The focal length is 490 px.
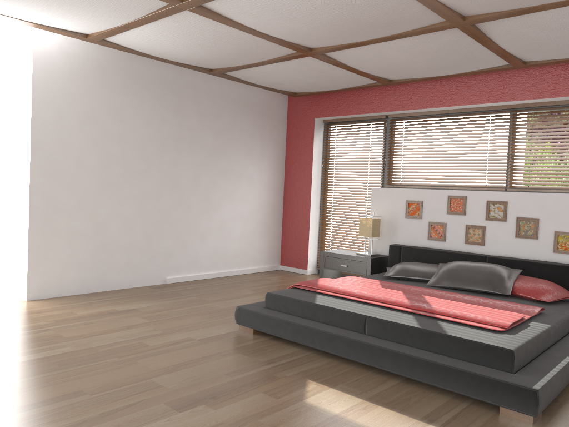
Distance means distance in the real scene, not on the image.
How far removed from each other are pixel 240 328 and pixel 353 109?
11.2 feet

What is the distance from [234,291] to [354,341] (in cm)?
242

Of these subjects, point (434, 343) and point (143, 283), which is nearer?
point (434, 343)

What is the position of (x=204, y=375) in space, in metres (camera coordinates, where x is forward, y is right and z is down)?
(2.88, -0.47, 0.95)

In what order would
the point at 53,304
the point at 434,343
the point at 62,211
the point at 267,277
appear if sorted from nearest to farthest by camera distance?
1. the point at 434,343
2. the point at 53,304
3. the point at 62,211
4. the point at 267,277

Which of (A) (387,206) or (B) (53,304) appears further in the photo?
(A) (387,206)

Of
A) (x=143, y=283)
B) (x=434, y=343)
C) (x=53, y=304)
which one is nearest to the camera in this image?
(x=434, y=343)

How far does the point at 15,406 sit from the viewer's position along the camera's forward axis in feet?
7.78

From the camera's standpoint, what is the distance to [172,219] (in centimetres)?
559

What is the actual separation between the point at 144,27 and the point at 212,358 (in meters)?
2.64

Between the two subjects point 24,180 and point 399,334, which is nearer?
point 399,334

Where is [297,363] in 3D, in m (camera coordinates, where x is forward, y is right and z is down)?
(3.15, 0.08, 0.96)

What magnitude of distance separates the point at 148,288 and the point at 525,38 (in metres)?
4.20

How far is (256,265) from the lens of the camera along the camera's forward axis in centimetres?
664

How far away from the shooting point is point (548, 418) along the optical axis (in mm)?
2512

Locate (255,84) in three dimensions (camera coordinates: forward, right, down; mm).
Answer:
(5874, -341, -1540)

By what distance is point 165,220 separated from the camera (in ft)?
18.1

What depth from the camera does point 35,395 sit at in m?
2.51

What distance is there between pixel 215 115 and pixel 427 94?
2469 millimetres

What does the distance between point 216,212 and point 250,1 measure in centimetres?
316

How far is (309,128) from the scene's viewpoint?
6632mm

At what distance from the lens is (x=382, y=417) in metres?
2.44

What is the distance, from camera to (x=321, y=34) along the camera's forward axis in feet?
12.6
